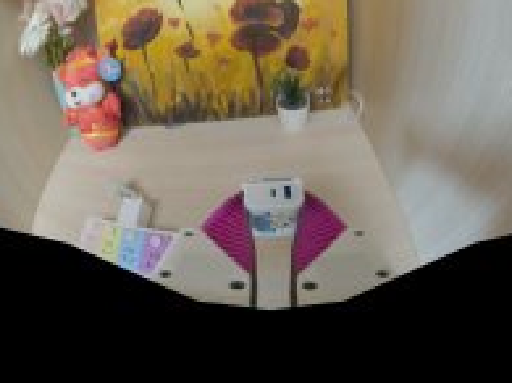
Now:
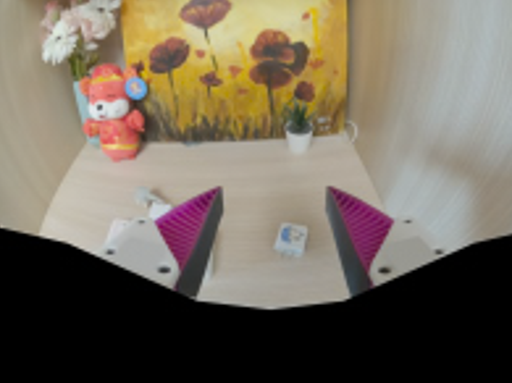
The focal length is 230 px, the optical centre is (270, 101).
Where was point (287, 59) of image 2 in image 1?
[274, 20]
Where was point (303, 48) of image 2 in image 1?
[292, 7]
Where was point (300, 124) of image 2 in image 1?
[293, 98]
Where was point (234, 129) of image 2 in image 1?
[219, 107]
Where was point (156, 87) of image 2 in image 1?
[131, 66]
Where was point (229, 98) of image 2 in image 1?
[210, 70]
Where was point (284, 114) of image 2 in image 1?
[275, 86]
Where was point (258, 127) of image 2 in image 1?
[246, 102]
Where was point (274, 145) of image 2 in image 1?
[265, 123]
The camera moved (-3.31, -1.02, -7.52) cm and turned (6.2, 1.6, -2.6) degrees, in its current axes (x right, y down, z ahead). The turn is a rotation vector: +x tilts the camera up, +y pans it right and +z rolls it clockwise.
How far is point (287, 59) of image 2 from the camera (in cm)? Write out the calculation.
In image 1: (274, 20)
Lens distortion: small
With the camera's turn undone = (274, 20) rotated by (-6.2, -1.6, 2.6) degrees = (271, 47)
Disparity in x = 271 − 287 = -16 px
Pixels from centre = 271 − 270 = 1 px
Depth = (focal length × move right − pixels from centre × move ahead) / disparity = (230 × (-3.31) − 1 × (-7.52)) / (-16) = (-761.3 − (-7.52)) / (-16) = -753.78 / (-16) = 47.1 cm
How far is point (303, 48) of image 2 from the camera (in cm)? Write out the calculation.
In image 1: (292, 7)
Lens distortion: too large to triangulate
Depth ≈ 46.2 cm
